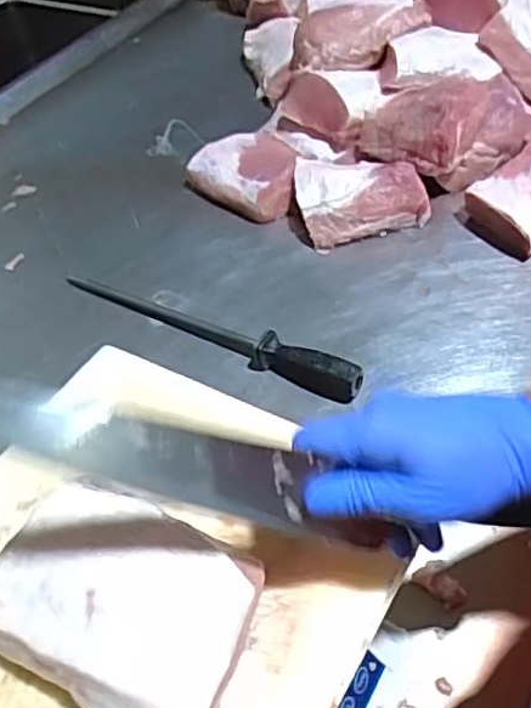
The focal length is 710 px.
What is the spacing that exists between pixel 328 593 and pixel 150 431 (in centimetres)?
16.7

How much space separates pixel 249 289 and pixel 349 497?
21.66 inches

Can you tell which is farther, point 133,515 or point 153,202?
point 153,202

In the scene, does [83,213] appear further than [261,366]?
Yes

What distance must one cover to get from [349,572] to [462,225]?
0.584m

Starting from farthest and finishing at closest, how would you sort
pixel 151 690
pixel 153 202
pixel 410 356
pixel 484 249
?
1. pixel 153 202
2. pixel 484 249
3. pixel 410 356
4. pixel 151 690

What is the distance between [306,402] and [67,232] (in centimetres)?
46.4

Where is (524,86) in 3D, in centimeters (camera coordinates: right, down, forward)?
(35.6, -36.8, 94.3)

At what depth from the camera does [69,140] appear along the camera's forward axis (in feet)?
3.991

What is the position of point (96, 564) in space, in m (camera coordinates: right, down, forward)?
(-0.093, 0.119, 0.416)

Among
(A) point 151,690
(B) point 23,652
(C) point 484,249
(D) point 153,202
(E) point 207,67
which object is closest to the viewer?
(A) point 151,690

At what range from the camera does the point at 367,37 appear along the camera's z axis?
38.70 inches

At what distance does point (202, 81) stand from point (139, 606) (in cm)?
101.4

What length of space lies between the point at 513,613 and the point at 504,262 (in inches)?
17.34

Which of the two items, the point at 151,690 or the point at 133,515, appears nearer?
the point at 151,690

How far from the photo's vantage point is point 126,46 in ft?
4.687

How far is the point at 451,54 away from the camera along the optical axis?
0.951m

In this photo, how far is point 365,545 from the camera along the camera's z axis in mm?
409

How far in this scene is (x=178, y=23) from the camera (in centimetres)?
146.2

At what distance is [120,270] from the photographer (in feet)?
3.084

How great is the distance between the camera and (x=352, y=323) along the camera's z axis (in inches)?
32.27

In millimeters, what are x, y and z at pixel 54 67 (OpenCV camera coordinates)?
(-363, -503, 1319)

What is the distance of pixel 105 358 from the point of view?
1.976ft
